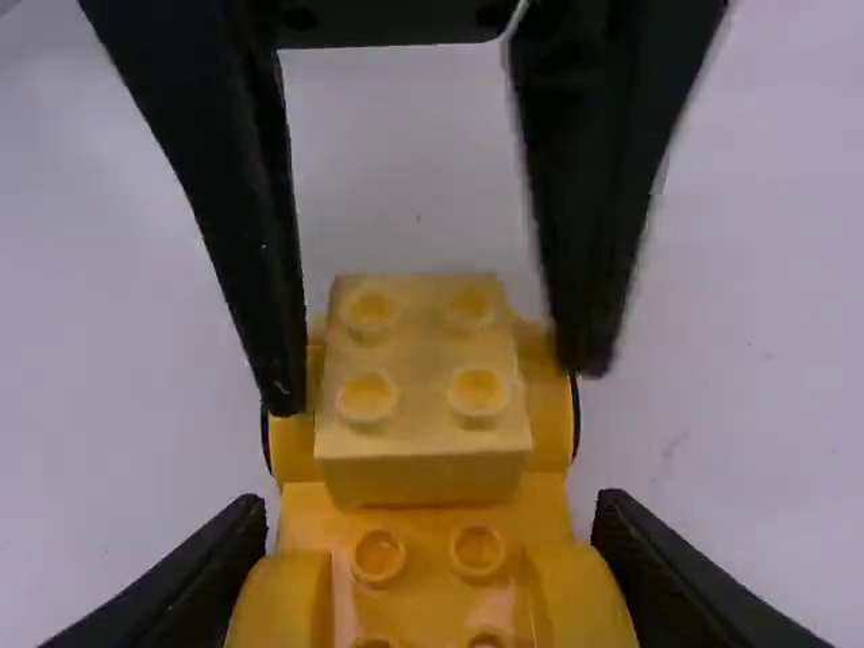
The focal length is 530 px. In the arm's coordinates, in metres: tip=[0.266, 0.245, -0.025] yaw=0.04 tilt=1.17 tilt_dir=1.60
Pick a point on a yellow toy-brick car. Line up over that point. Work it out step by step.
Yellow toy-brick car: at (427, 524)
Where the gripper would land: (437, 524)
Gap right in the picture ≈ -0.002 m
Gap up in the picture ≈ -0.003 m
Picture right, in the arm's axes = (cos(yaw), sin(yaw)) = (cos(0.04), sin(0.04)) = (0.999, 0.040)
Picture up, in the arm's axes = (-sin(yaw), cos(yaw)) = (-0.040, 0.999)
Move = gap right × picture right + gap up × picture up = -0.002 × (0.999, 0.040) + (-0.003) × (-0.040, 0.999) = (-0.002, -0.003) m
Target = tip + move = (0.266, 0.245) + (-0.002, -0.003) = (0.264, 0.242) m
Distance to move = √((-0.002)² + (-0.003)²) = 0.004 m
Lined up already (within 0.02 m)? 0.004 < 0.02, so yes
